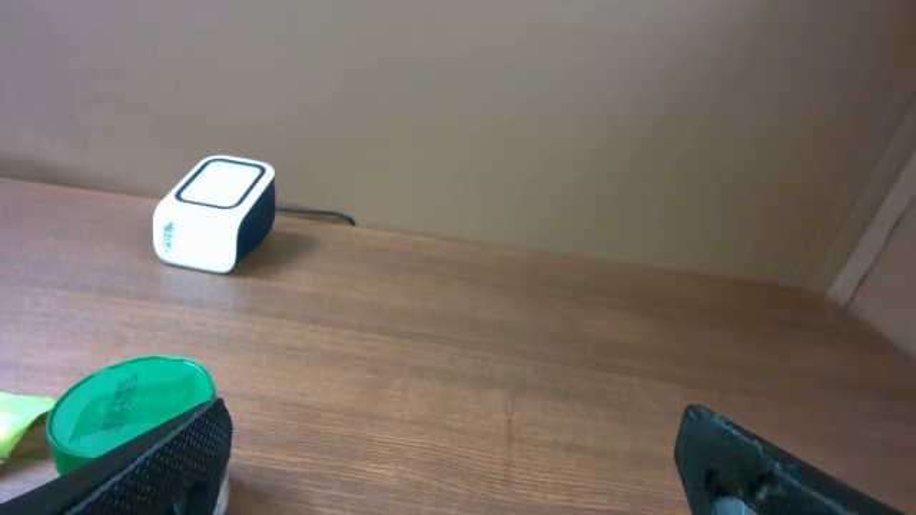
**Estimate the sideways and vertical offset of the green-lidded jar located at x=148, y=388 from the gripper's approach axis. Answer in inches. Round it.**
6 left, 3 down

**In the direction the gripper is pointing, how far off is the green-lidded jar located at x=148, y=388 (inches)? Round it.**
4

